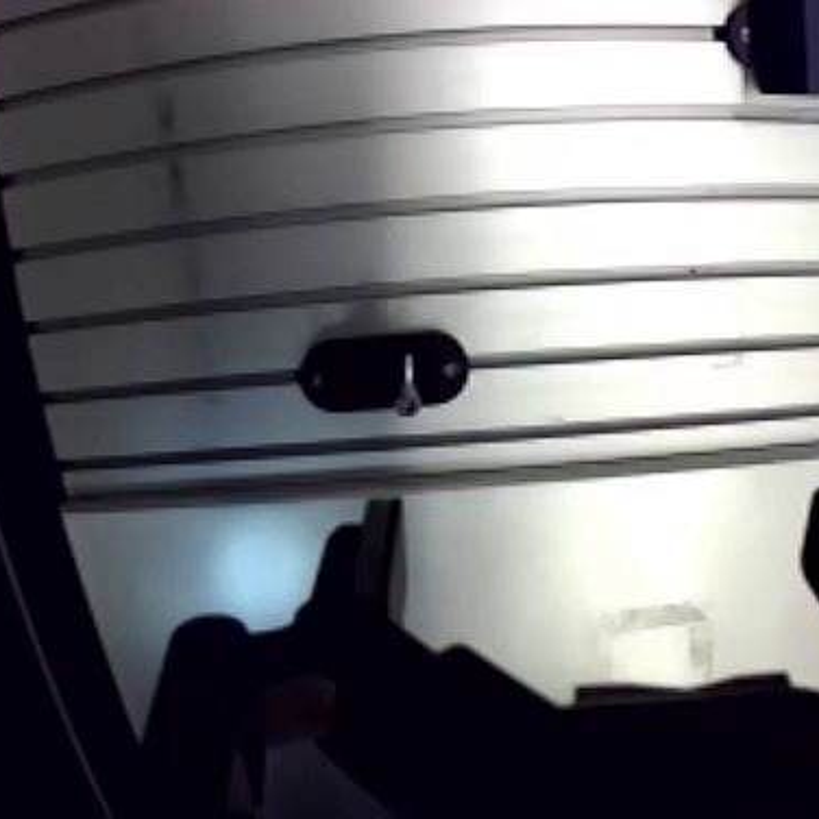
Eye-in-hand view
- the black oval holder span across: 46 mm
